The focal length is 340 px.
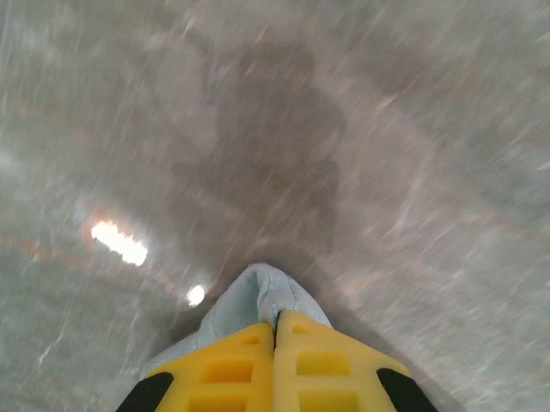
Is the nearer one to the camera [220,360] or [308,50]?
[220,360]

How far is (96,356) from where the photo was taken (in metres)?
0.116

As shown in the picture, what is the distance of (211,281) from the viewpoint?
0.108m

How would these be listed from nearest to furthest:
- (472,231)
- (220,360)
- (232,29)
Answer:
1. (220,360)
2. (232,29)
3. (472,231)

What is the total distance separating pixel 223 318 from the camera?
0.102m

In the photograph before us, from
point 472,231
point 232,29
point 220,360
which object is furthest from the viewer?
point 472,231

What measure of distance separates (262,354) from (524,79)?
10.0 cm

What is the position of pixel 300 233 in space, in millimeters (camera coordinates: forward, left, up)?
(105, -9, -8)

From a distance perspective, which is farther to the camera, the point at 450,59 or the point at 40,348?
the point at 40,348

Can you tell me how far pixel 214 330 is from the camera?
10.1 centimetres

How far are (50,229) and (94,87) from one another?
0.147 ft

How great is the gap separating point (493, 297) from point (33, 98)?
0.154 m

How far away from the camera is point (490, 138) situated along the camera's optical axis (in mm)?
97

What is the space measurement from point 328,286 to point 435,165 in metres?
0.050

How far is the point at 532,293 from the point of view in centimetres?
11.5

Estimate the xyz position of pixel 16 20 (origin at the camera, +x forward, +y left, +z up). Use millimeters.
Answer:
(83, 63, 46)

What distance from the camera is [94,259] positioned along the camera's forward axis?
0.104 meters

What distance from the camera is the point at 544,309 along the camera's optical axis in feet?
0.386

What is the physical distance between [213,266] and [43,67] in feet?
0.234

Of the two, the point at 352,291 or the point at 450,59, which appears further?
the point at 352,291

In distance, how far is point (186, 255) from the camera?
0.105 m

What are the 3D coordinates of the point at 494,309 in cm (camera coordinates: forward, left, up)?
(11.7, -7.8, -3.6)

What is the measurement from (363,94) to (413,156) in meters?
0.024
